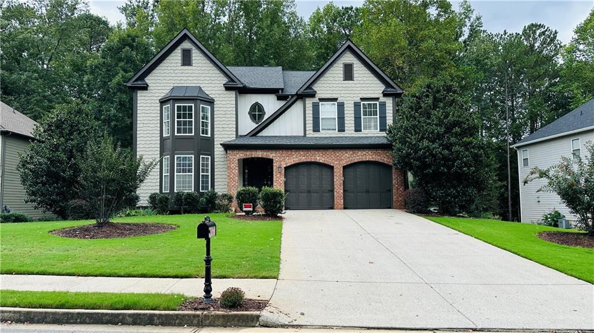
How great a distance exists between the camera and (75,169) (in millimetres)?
18422

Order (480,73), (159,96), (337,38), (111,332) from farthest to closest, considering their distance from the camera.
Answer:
(337,38) > (480,73) > (159,96) > (111,332)

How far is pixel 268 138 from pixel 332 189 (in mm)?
4364

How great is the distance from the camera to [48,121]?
1861 cm

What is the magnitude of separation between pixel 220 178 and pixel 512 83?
3009 centimetres

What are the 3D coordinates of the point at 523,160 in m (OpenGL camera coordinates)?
(15.88, 0.41, -27.34)

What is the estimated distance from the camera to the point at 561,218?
697 inches

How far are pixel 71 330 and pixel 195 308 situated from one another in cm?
160

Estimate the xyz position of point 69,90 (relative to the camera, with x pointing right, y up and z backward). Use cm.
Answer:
(-2037, 685, -3491)

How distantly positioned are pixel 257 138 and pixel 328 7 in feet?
85.2

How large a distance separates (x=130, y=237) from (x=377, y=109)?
48.9 feet

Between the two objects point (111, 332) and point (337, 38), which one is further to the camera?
point (337, 38)

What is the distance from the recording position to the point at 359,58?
21.6 meters

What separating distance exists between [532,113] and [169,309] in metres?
38.3

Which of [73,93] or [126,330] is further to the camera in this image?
[73,93]

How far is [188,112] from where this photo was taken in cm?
2039

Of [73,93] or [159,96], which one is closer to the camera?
[159,96]

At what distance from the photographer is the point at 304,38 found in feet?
127

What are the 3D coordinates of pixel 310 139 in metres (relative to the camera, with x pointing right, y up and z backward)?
(0.72, 1.40, -20.52)

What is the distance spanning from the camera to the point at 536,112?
34938 mm

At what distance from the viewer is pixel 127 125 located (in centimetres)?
3164

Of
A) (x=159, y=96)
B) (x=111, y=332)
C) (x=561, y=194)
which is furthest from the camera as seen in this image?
(x=159, y=96)

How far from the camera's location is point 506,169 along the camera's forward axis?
120 ft
